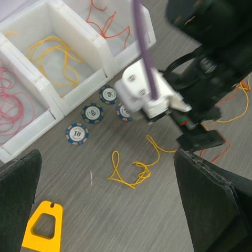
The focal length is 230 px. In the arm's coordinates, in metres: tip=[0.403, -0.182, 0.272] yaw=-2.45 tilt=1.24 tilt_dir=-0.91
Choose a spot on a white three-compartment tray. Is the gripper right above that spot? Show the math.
White three-compartment tray: pixel (27, 135)
Where the gripper would land: (99, 190)
Gap right in the picture ≈ -0.118 m
Gap up in the picture ≈ 0.080 m
Picture right, in the arm's axes = (cos(yaw), sin(yaw)) = (cos(-2.45), sin(-2.45)) = (-0.770, -0.638)
Picture up, in the arm's axes = (-sin(yaw), cos(yaw)) = (0.638, -0.770)
Move = gap right × picture right + gap up × picture up = -0.118 × (-0.770, -0.638) + 0.080 × (0.638, -0.770) = (0.142, 0.014) m
New position = tip + move = (0.403, -0.182) + (0.142, 0.014) = (0.545, -0.168) m
Distance to move = √(0.142² + 0.014²) = 0.143 m
Lined up (within 0.02 m)? 0.143 ≥ 0.02, so no
